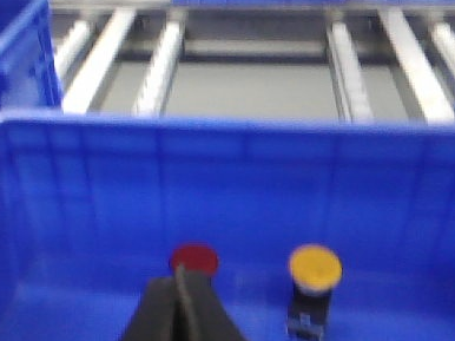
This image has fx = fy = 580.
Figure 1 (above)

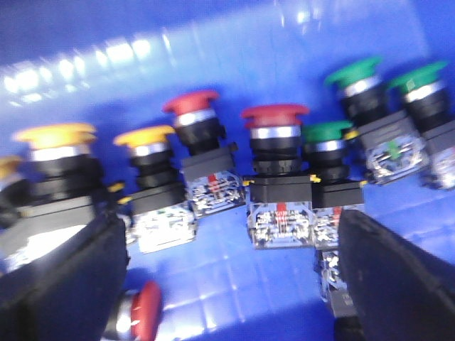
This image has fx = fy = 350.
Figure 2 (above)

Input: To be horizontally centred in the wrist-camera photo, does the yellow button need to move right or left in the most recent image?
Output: Right.
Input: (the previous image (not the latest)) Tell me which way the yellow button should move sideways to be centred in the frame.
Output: Left.
